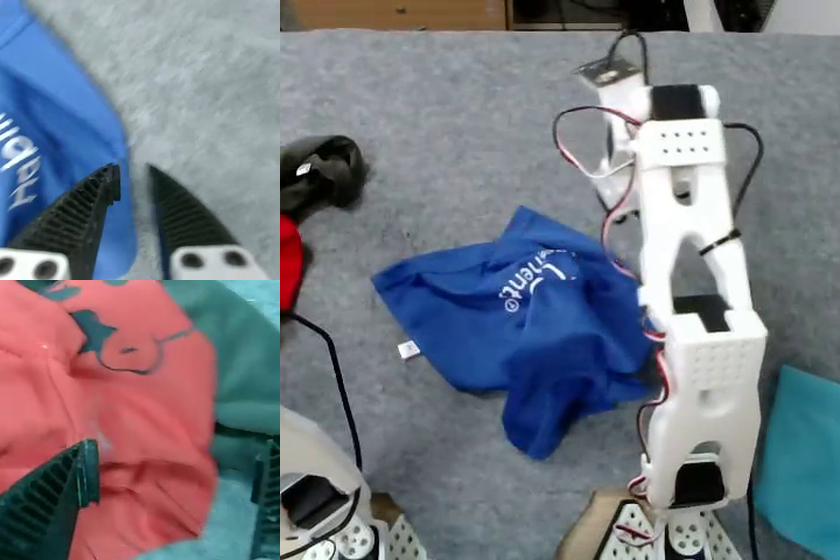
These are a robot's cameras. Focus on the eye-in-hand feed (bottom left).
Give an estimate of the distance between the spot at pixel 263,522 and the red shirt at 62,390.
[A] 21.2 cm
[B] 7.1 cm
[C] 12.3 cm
[C]
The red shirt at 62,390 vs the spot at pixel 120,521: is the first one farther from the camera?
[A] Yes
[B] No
[B]
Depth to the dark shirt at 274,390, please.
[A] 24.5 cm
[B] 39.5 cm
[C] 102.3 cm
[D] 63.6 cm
[A]
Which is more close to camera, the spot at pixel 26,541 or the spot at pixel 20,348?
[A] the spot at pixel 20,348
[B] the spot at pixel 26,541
[B]
